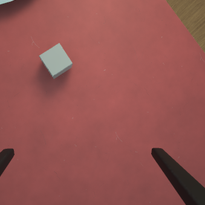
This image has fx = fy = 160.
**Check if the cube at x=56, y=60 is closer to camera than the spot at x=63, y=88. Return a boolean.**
true

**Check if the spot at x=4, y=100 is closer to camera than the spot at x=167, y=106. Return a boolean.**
true

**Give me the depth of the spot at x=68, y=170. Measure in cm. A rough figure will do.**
28

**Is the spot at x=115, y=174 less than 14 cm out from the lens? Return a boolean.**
false

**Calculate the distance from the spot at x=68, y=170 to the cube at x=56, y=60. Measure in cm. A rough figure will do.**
18

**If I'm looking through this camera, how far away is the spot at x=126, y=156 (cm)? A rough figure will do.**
30

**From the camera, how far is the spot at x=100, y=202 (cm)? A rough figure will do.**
29

